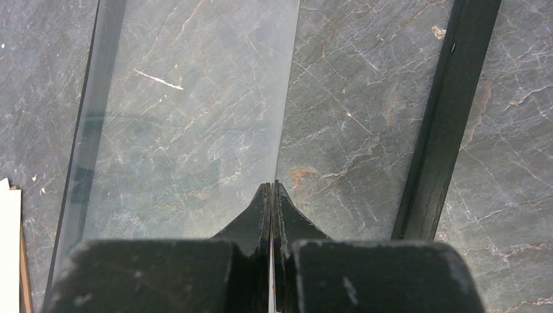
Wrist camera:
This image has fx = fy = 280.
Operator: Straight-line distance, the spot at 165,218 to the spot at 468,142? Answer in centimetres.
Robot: 23.9 centimetres
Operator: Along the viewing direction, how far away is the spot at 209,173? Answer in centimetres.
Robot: 23.6 centimetres
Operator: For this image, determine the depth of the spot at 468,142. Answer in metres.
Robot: 0.160 metres
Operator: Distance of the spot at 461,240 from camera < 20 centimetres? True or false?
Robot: true
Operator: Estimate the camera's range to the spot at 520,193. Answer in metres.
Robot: 0.150 metres
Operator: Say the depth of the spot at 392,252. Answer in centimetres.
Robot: 3.3 centimetres
